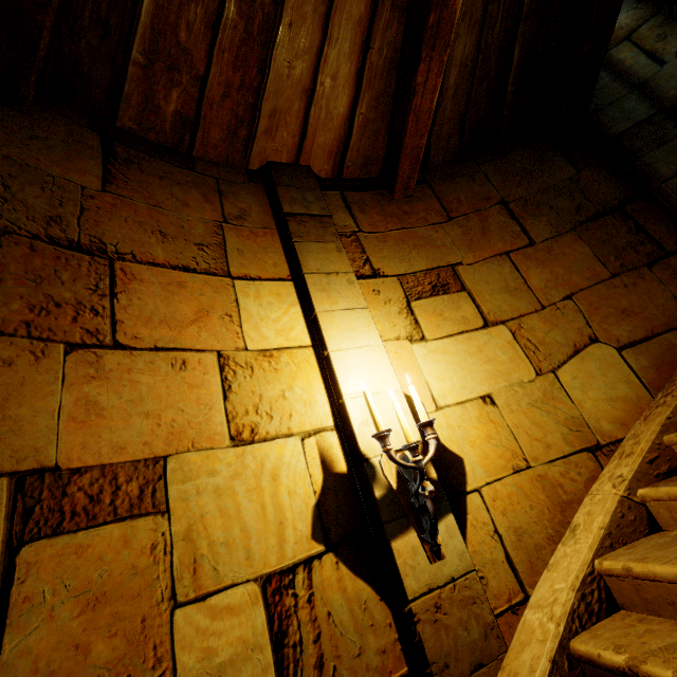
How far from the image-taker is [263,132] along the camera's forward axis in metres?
3.18

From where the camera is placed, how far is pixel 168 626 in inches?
54.5

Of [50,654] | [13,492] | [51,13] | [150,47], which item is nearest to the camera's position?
[50,654]

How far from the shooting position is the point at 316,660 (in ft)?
5.21

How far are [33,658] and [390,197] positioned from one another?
4.12 meters

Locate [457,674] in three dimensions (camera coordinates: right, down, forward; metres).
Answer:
(0.58, 1.65, 1.66)

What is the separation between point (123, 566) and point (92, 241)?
1.80 metres

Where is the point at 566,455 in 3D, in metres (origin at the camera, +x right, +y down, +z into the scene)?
(1.72, 0.88, 2.55)

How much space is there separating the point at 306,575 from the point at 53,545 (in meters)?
1.12

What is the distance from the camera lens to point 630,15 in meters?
3.84

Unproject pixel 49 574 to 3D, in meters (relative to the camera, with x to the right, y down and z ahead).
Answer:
(-1.07, 0.88, 1.26)

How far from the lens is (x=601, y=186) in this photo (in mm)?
3492

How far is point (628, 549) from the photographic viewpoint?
1.84 m

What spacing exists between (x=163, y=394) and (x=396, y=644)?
1799mm

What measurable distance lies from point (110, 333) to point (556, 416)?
125 inches

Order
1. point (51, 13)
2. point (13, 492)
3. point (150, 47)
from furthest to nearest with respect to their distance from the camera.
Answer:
point (150, 47)
point (51, 13)
point (13, 492)

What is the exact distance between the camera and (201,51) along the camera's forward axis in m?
2.54

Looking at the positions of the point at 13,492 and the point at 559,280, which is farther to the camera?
the point at 559,280

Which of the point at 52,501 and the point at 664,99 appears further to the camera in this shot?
the point at 664,99

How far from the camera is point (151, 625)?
1357mm

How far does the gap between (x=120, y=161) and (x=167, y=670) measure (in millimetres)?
3117

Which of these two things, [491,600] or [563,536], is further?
[563,536]

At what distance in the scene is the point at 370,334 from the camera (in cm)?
263
